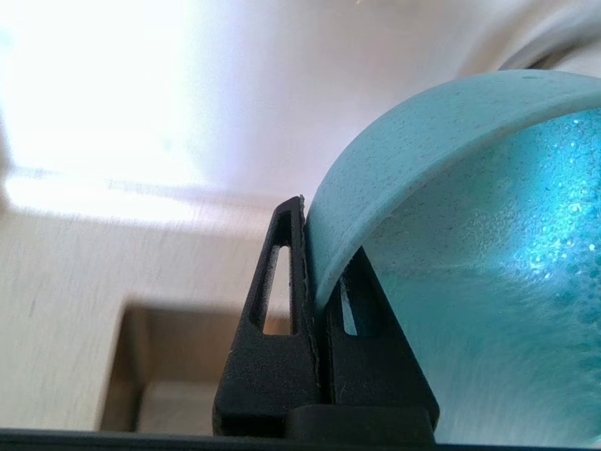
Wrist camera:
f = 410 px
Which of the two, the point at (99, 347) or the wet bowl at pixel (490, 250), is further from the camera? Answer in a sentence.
The point at (99, 347) is more distant.
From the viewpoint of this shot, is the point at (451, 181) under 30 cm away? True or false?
true
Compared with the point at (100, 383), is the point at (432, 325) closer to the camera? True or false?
true
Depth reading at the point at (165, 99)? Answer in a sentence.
The point at (165, 99) sits about 35.4 cm away.
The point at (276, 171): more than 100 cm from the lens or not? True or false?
false
